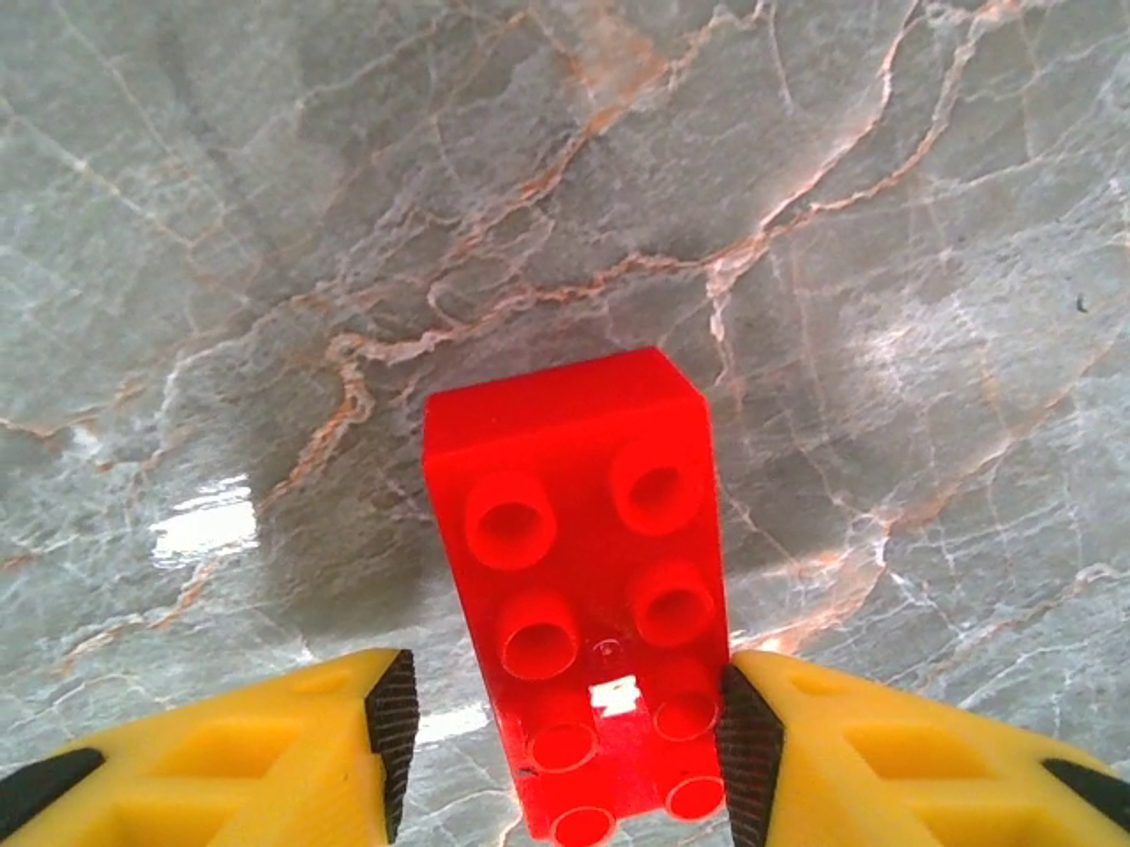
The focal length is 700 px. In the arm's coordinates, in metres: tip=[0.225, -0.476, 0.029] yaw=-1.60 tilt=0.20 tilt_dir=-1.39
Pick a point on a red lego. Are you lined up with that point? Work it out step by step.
Red lego: pixel (572, 583)
Where the gripper would land: (565, 682)
Offset right in the image ≈ 0.000 m
Offset up in the image ≈ 0.021 m
Image right, in the arm's axes = (cos(yaw), sin(yaw)) = (cos(-1.60), sin(-1.60)) = (-0.029, -1.000)
Image up, in the arm's axes = (-sin(yaw), cos(yaw)) = (1.000, -0.029)
Move = offset right × image right + offset up × image up = 0.000 × (-0.029, -1.000) + 0.021 × (1.000, -0.029) = (0.021, -0.001) m
Goal = tip + move = (0.225, -0.476) + (0.021, -0.001) = (0.246, -0.477) m
Distance to move = √(0.021² + (-0.001)²) = 0.021 m
Lined up (within 0.02 m)? 0.021 ≥ 0.02, so no
